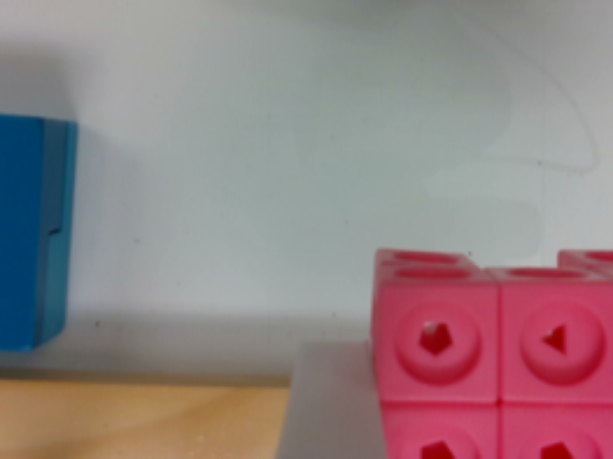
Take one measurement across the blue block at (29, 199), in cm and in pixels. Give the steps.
Real size ≈ 6.6 cm
Endpoints: (29, 117), (29, 348)
Size in the image = 348 - 117 = 231 px
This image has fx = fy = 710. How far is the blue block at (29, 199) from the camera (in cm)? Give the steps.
Distance from the camera = focal length · real size / size in the image = 710 · 6.6 / 231 = 20.3 cm
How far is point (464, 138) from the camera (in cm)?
23.5
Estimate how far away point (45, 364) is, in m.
0.229
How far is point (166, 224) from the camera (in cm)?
23.1
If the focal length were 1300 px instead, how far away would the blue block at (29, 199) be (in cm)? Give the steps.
Distance from the camera = focal length · real size / size in the image = 1300 · 6.6 / 231 = 37.1 cm
